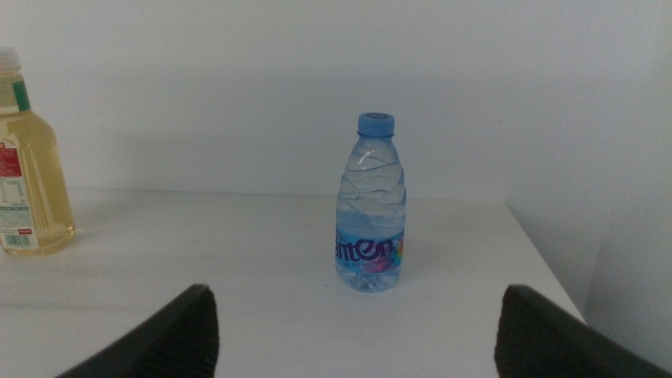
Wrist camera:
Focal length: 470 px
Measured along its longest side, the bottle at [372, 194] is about 169 mm.
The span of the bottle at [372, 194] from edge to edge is 63 mm.
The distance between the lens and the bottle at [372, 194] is 428 mm.
